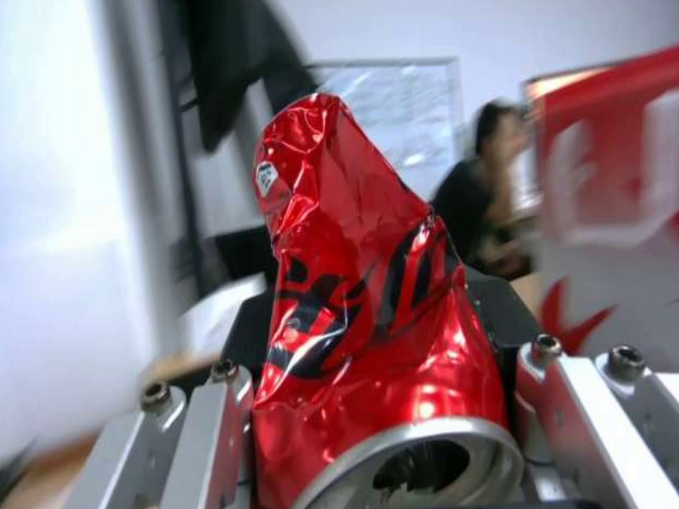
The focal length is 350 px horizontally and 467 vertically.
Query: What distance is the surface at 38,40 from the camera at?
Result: 60.3 centimetres
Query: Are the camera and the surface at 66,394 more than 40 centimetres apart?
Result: no
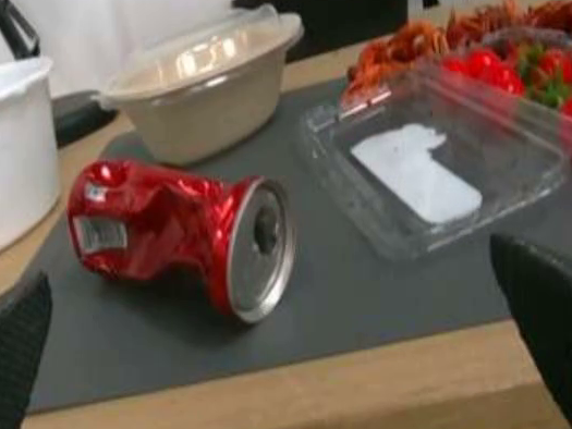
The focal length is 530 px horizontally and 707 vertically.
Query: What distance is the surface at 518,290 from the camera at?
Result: 11.4 centimetres
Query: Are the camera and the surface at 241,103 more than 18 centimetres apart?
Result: yes
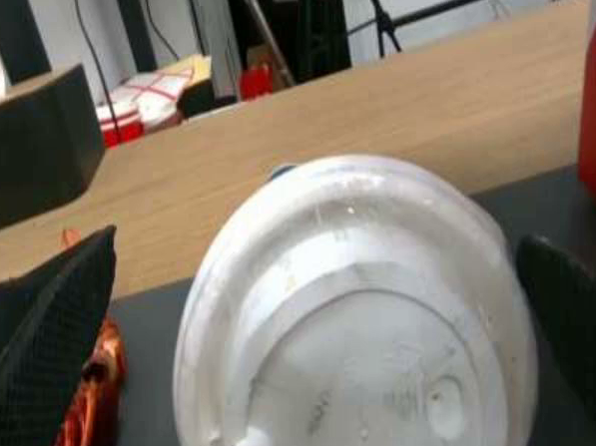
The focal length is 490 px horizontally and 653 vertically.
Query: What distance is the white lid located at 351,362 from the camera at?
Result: 10.9 centimetres
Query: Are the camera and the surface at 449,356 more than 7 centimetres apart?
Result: yes
